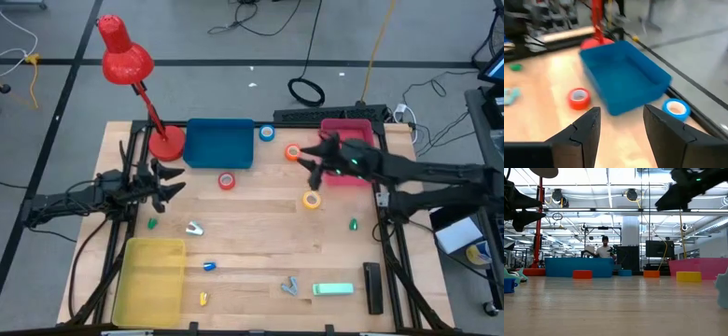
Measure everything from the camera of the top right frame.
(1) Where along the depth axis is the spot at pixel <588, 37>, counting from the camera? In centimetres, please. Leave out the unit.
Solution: 70.7
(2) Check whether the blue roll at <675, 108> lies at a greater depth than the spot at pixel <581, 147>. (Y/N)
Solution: Y
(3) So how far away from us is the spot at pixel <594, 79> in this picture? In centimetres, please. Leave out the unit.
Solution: 40.1
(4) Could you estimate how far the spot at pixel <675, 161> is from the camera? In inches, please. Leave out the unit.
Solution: 2.7
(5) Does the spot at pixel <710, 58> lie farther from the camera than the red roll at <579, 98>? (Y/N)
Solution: Y
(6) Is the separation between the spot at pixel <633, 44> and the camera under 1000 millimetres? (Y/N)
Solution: N
